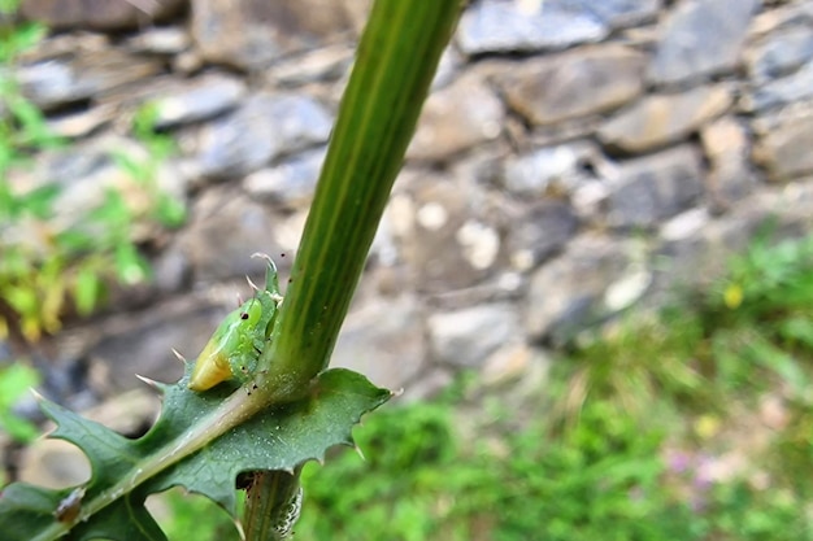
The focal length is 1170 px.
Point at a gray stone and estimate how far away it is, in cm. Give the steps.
Location: (574, 83)
Edges: (505, 97), (642, 70)
Size in pixels = sqrt((642 - 505)^2 + (97 - 70)^2) = 140 px
Physical size: about 21.0 cm
Distance from the camera = focal length * physical size / size in pixels = 1170 * 21.0 / 140 = 175.5 cm
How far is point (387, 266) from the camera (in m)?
1.802
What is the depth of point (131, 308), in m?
1.634
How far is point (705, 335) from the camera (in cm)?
204.3
